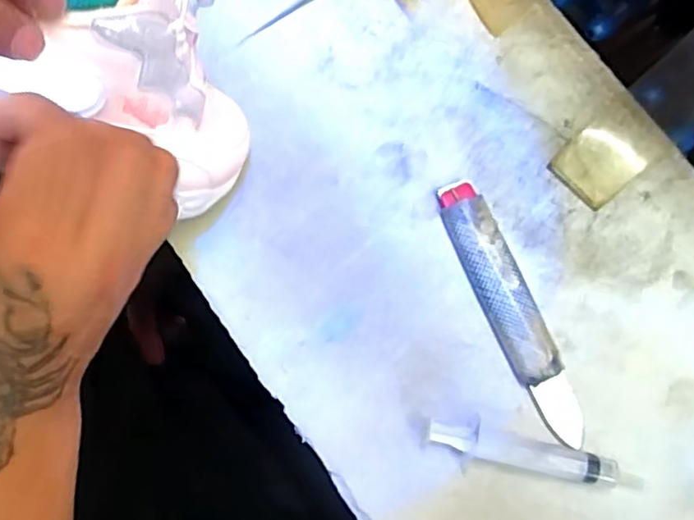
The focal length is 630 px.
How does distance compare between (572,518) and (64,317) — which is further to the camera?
(572,518)

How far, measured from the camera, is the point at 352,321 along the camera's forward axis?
38.2cm

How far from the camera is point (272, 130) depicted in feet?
1.320

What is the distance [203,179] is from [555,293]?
22.0 cm

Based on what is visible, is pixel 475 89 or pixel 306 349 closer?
pixel 306 349

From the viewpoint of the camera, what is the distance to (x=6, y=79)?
0.742 feet

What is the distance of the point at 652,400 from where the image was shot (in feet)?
1.259

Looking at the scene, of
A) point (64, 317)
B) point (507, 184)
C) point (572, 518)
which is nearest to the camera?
point (64, 317)

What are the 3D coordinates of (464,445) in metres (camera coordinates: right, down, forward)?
(0.065, 0.104, 0.356)

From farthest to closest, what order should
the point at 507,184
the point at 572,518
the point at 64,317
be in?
1. the point at 507,184
2. the point at 572,518
3. the point at 64,317

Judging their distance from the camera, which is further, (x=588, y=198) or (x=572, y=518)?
(x=588, y=198)

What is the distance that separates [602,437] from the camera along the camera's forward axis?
1.230 ft

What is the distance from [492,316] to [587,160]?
0.119 m

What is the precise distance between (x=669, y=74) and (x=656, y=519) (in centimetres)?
28.8

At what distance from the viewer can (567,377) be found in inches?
15.05

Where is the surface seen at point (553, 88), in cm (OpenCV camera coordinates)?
(13.3, -11.1, 42.0)

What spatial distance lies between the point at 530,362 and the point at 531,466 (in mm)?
57

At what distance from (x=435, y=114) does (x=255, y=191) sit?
0.126 m

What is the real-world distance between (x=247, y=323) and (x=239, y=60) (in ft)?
0.570

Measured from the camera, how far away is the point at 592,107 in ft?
1.371

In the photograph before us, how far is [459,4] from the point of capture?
0.425 meters

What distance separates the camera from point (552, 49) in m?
0.426

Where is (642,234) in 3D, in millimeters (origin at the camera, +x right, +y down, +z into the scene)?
(182, -16, 403)
